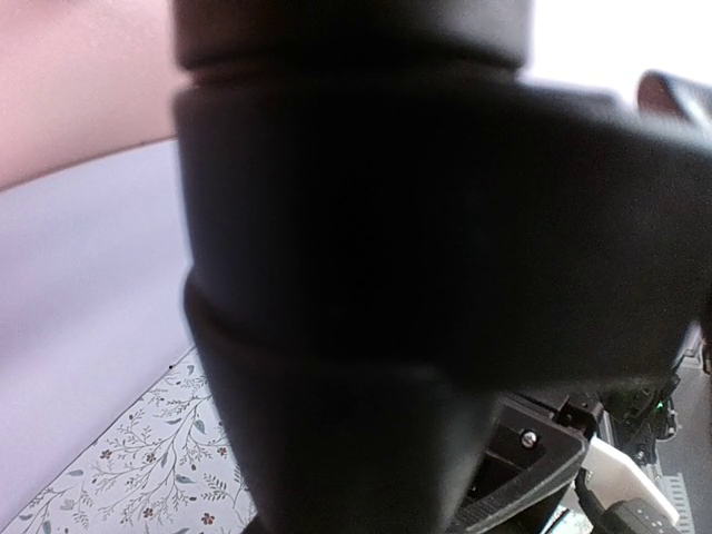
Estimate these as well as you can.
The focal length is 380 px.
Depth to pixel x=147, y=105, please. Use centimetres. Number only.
48.6

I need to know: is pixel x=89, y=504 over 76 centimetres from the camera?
no

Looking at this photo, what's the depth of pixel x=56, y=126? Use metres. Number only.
0.348

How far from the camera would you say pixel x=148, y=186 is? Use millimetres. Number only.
524

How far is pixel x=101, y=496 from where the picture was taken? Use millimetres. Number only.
358

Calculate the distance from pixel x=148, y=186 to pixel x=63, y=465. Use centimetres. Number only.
44.9

